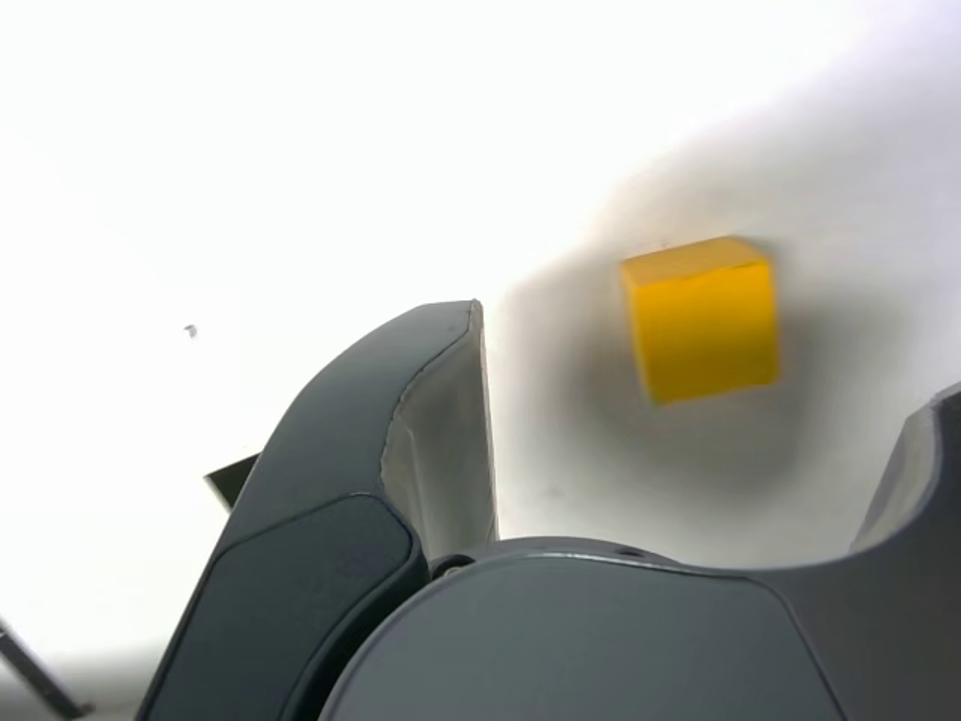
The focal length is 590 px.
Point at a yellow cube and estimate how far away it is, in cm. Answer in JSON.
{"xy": [701, 316], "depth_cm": 17.9}
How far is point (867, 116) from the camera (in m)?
0.187
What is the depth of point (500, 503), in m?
0.256
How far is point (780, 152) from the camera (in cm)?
19.4
